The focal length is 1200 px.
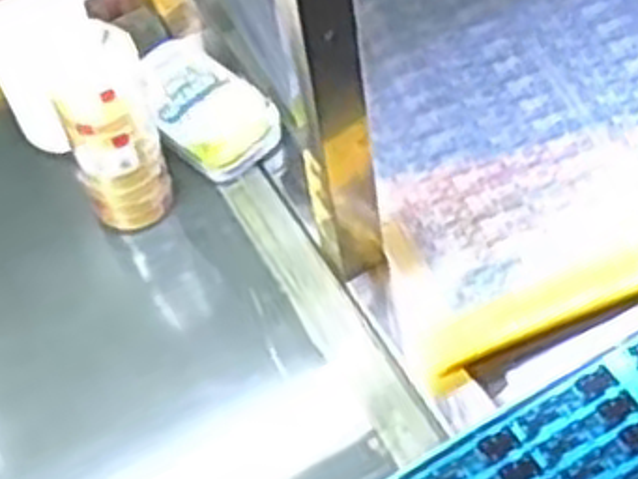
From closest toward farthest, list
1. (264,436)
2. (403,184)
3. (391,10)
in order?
(264,436)
(403,184)
(391,10)

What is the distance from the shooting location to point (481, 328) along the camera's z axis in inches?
27.26

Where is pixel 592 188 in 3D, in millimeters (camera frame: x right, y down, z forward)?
(171, -32, 742)

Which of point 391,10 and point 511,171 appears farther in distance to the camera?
point 391,10

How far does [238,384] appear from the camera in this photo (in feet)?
2.301

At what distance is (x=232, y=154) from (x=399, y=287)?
0.473ft

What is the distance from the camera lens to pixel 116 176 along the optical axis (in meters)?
0.712

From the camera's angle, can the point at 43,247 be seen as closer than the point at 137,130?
No

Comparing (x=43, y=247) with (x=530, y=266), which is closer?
(x=530, y=266)

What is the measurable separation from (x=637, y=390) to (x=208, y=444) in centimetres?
24.3

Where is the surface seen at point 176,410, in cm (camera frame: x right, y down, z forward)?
(-8.2, 9.9, 69.8)

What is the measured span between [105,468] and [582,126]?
36.5cm

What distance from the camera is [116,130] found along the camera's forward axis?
27.12 inches

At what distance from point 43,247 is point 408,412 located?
0.268 metres

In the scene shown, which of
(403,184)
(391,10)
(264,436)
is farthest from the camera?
(391,10)

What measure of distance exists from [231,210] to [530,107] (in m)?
0.208

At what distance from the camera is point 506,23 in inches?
32.54

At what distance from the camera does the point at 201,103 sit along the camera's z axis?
78.4 centimetres

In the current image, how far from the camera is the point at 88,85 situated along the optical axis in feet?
2.185

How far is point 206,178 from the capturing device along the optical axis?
77.1 centimetres

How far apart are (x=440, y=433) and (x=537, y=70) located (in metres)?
0.272

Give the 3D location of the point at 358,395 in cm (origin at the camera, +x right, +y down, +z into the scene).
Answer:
(2.3, 8.9, 68.5)

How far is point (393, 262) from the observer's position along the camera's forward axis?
2.339 ft
